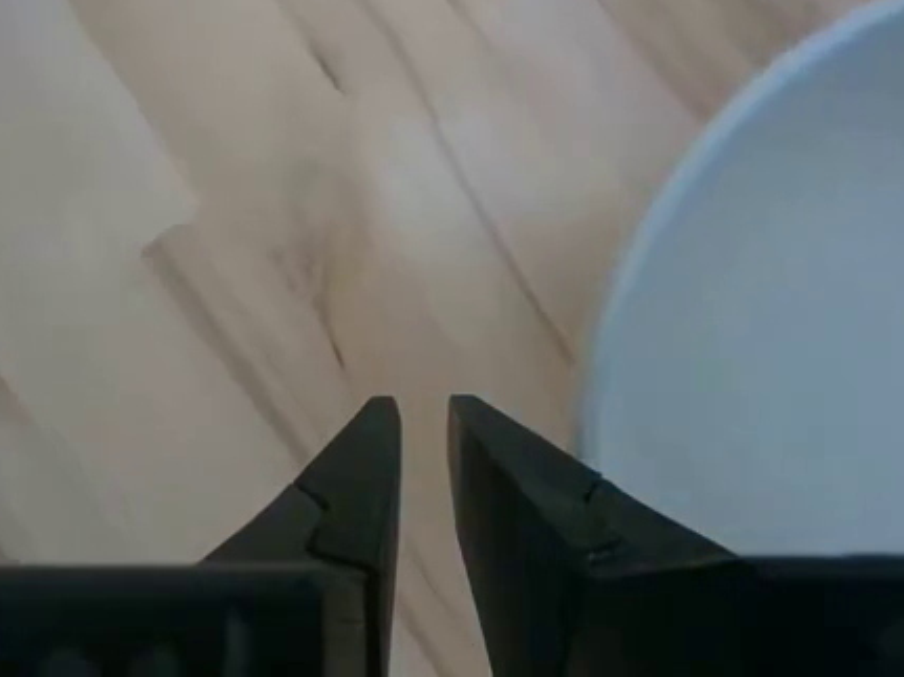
With the gripper as reference, the white bowl @ <804, 405> sits to the right.
The white bowl @ <804, 405> appears at a camera distance of 16.7 centimeters.
